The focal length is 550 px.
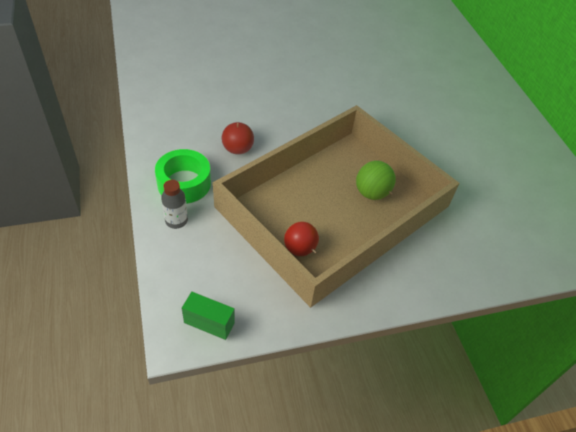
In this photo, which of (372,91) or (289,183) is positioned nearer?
(289,183)

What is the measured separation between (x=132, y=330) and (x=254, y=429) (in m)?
0.551

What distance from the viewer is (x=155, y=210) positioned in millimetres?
1116

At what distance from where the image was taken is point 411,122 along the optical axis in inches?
52.87

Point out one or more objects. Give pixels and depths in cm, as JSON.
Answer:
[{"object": "block", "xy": [208, 315], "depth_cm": 91.5}, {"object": "bottle", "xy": [174, 204], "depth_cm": 103.5}]

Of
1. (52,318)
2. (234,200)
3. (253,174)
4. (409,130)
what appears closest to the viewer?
(234,200)

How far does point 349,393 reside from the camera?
184.7 centimetres

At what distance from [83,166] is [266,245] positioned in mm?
1652

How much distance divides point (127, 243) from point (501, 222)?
148.3 cm

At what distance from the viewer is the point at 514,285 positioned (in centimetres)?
106.2

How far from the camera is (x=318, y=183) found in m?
1.190

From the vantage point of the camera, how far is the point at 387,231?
40.47 inches

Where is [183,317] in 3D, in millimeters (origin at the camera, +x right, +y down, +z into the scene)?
(-181, 176, 948)

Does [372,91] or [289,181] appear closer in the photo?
[289,181]

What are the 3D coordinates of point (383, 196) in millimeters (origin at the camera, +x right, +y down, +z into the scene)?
(198, -40, 1139)

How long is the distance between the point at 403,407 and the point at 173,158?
3.922 feet

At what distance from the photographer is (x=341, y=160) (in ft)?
4.064

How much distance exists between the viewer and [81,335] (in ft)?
6.269
